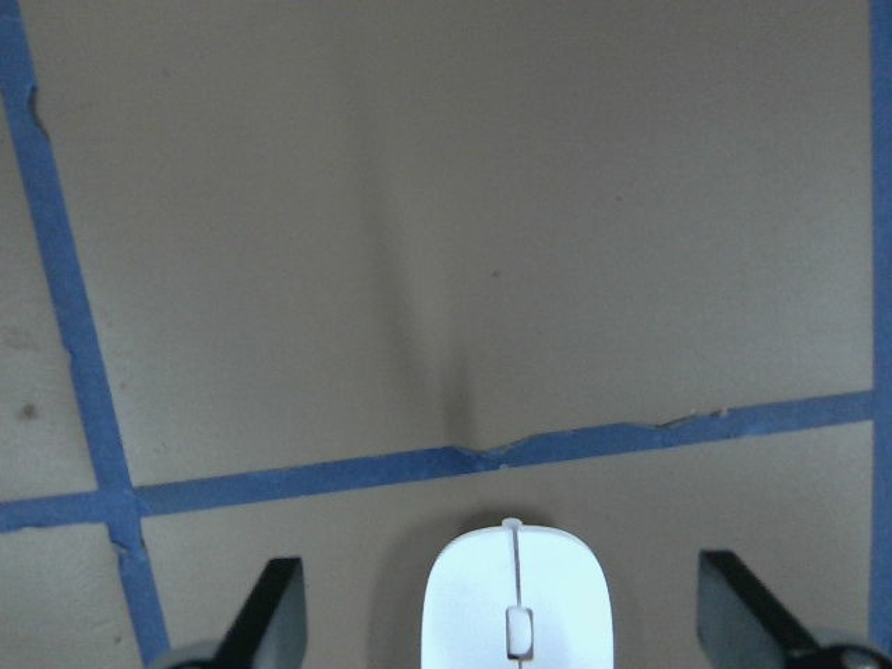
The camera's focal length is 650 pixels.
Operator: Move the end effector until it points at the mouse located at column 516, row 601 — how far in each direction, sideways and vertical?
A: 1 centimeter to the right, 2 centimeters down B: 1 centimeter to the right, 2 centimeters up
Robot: A
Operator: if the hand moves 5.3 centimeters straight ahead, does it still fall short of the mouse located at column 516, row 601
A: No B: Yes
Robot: A
